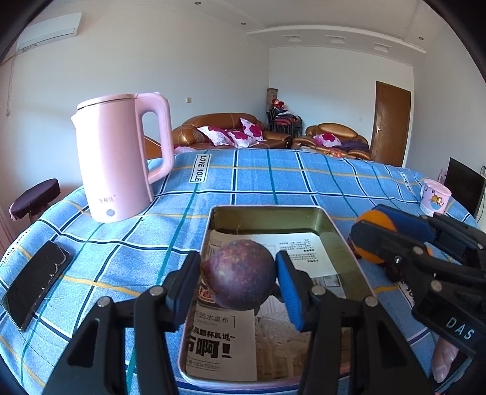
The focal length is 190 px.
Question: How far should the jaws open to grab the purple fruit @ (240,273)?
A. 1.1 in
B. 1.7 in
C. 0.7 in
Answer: B

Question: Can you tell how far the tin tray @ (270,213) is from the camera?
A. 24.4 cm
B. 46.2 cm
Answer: A

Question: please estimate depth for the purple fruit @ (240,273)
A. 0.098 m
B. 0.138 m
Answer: A

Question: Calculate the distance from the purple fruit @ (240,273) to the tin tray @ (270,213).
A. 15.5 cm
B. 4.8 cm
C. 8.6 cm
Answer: A

